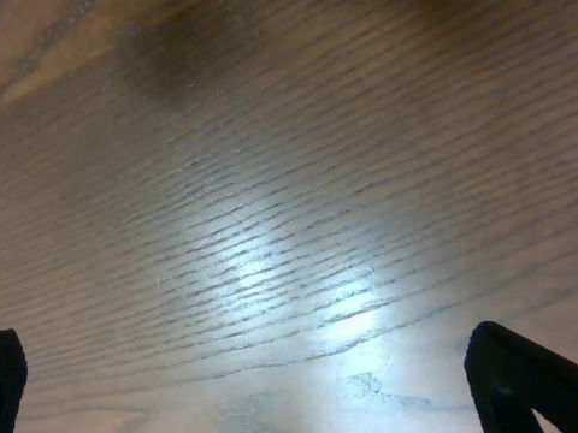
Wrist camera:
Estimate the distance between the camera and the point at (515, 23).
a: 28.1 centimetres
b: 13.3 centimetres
b: 13.3 centimetres
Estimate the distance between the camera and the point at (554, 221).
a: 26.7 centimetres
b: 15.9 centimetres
b: 15.9 centimetres
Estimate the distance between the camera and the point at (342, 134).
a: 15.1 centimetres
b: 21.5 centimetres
a: 15.1 centimetres
